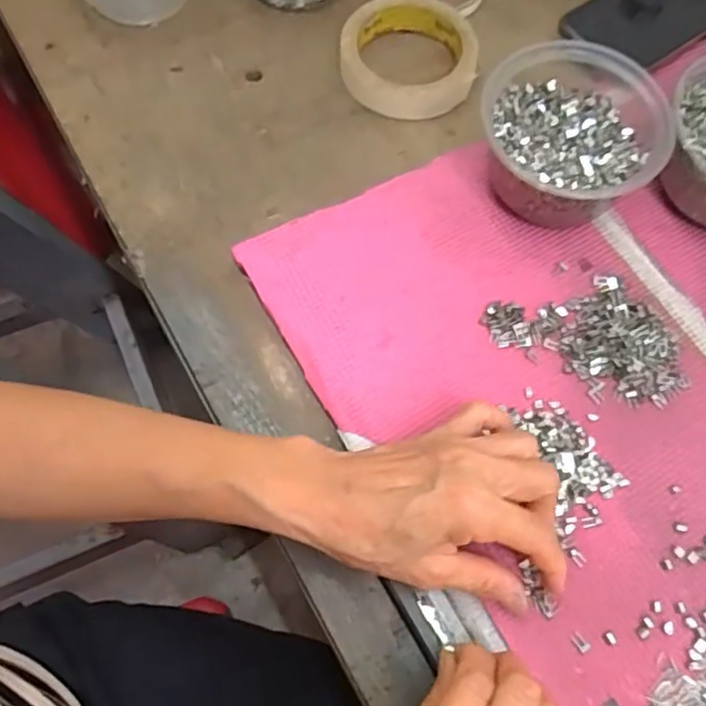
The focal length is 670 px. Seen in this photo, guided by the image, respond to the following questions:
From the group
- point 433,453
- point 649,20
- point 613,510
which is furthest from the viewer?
point 649,20

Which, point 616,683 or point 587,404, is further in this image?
point 587,404

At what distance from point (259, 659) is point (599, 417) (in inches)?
14.02

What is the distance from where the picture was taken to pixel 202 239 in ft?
1.481

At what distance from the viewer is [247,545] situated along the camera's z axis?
3.404ft

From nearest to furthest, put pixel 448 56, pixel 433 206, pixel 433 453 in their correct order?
pixel 433 453 → pixel 433 206 → pixel 448 56

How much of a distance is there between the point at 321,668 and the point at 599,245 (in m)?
0.407

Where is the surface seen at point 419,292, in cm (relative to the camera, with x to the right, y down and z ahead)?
(4.2, -3.6, 43.0)

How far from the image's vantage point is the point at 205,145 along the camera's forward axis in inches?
18.96

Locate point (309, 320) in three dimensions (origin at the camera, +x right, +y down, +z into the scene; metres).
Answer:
(-0.026, -0.018, 0.420)

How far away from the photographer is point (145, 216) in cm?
46.2

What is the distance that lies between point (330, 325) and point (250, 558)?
2.378 feet

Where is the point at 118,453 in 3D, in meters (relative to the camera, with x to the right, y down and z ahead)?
(-0.114, 0.051, 0.326)

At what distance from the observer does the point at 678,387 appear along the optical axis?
40.3 cm

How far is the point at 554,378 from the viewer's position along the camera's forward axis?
1.325 feet

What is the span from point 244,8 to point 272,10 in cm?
2.2

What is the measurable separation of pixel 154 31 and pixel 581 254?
1.154 ft

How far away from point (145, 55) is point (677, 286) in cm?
40.8

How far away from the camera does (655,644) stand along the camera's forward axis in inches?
13.27

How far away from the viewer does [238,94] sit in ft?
1.666

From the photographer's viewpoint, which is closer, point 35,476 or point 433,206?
point 35,476

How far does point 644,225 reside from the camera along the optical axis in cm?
45.5

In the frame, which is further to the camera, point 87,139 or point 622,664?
point 87,139
